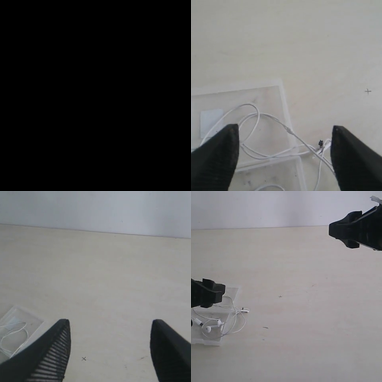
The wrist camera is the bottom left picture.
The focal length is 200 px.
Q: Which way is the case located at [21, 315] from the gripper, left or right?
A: left
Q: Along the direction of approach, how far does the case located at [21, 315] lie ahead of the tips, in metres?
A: 0.327
